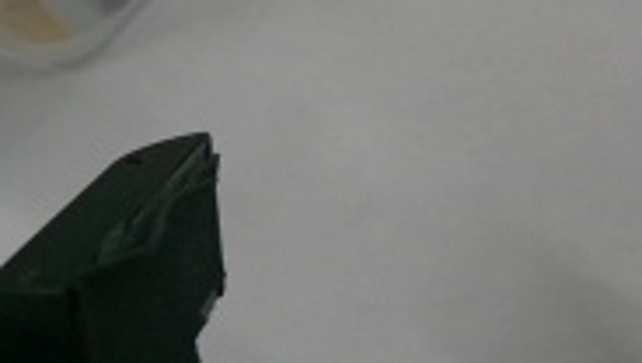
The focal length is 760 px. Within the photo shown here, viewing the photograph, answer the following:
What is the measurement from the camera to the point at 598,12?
0.559 ft

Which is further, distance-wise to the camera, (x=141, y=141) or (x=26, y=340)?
(x=141, y=141)

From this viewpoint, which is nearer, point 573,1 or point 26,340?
point 26,340

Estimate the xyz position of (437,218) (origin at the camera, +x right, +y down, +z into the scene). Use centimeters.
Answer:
(2.5, 0.8, 15.7)

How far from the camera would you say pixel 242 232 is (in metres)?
0.164

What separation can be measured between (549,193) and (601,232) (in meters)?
0.013

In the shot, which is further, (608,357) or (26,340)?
(608,357)

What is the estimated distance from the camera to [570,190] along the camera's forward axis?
15.5 centimetres

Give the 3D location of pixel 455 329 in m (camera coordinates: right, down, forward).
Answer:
(0.027, 0.029, 0.148)

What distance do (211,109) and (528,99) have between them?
0.235ft

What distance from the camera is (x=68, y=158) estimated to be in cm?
17.8

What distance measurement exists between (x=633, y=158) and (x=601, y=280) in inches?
1.11

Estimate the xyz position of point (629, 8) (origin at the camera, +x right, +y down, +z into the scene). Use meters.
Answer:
(0.073, -0.041, 0.169)

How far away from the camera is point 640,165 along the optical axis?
15.4cm

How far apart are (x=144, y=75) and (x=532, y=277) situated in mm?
100

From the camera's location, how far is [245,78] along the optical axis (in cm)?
17.9

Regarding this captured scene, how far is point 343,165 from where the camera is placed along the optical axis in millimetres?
166

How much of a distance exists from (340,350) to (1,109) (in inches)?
3.85

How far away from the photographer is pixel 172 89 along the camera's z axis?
7.12 inches

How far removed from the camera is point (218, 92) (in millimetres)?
178

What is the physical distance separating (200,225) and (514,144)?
9.0 cm
